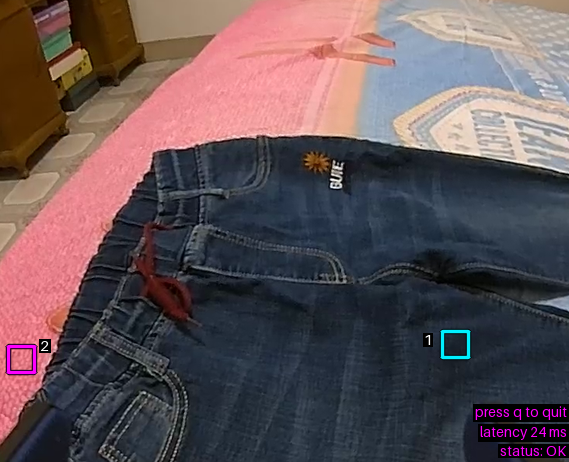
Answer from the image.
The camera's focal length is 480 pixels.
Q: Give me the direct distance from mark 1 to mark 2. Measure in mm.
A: about 329 millimeters
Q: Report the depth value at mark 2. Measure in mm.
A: about 331 millimeters
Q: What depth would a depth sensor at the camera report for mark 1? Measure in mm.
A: about 296 millimeters
